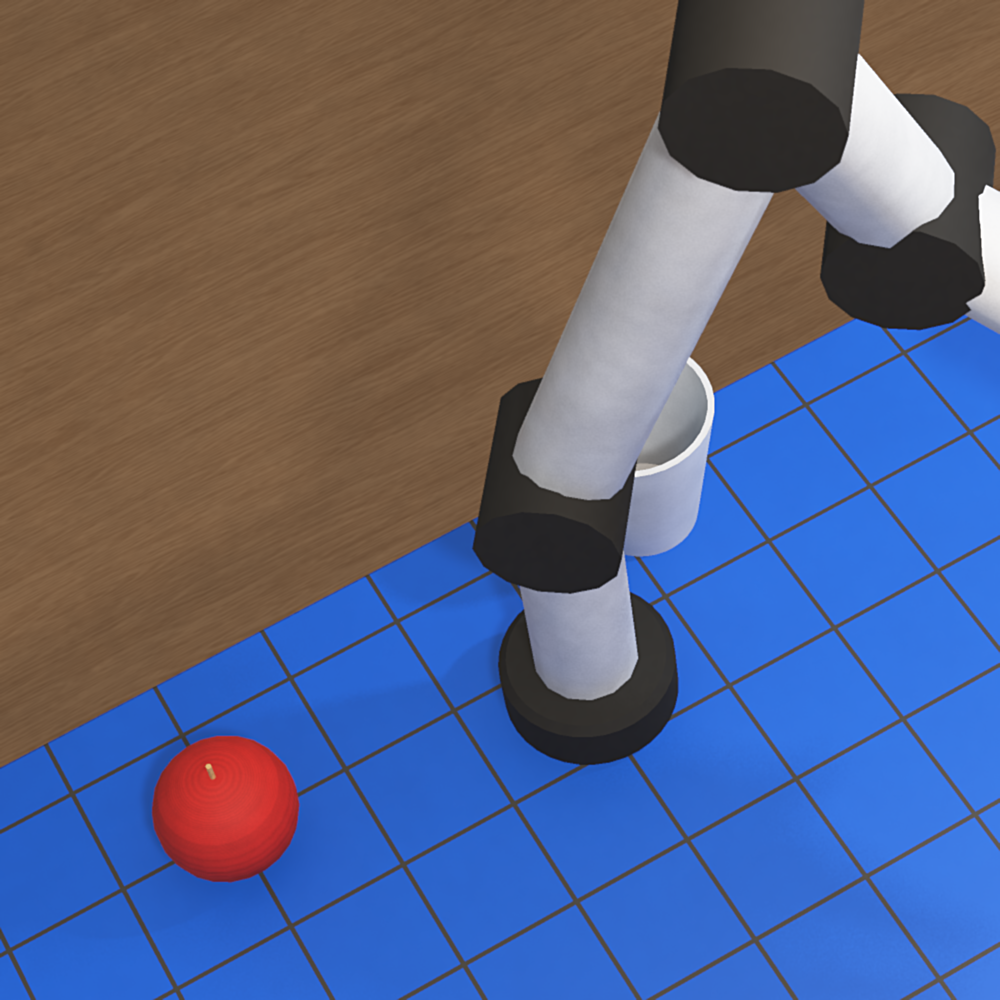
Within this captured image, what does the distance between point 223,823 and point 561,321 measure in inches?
47.82

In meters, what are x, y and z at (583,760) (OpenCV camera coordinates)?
(0.039, 0.122, 1.319)

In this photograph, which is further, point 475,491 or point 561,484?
point 475,491

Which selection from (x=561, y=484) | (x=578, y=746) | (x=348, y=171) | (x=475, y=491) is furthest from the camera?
(x=348, y=171)

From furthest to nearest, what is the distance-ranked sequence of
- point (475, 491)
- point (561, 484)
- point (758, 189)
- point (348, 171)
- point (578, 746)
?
point (348, 171) > point (475, 491) > point (578, 746) > point (561, 484) > point (758, 189)

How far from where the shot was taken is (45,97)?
2640 mm

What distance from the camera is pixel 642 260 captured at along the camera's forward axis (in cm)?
102.7

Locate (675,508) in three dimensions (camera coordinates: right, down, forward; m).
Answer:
(0.084, 0.004, 1.350)

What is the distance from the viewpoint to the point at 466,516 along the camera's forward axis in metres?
2.329

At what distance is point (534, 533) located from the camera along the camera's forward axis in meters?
1.171

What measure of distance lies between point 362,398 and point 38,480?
28.4cm

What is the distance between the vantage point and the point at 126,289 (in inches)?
98.48

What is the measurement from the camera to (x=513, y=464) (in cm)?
117.6

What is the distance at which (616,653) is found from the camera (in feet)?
4.210

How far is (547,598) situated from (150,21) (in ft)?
5.145

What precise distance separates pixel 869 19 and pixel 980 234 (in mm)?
1541

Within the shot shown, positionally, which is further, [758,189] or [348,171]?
[348,171]

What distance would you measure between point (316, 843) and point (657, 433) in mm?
264

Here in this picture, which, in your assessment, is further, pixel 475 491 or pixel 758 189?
pixel 475 491

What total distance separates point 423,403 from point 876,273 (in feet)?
4.331

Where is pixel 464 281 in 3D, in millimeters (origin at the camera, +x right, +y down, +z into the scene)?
(-31, -191, 2465)

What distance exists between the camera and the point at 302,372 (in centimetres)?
242.9

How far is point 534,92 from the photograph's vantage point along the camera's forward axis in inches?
101.49
